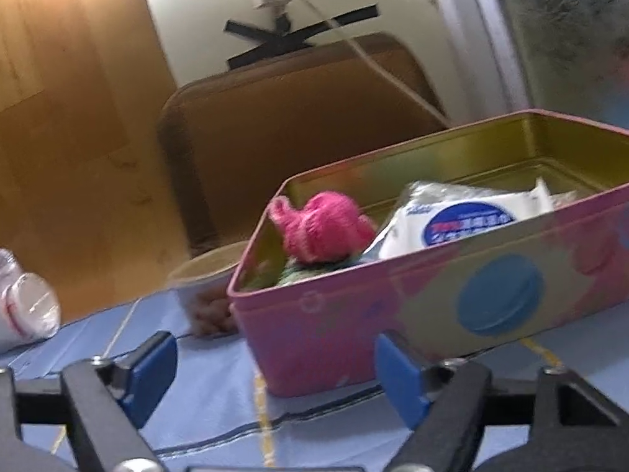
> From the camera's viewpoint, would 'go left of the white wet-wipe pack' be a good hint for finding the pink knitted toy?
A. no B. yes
B
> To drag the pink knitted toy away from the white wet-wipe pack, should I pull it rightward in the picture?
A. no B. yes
A
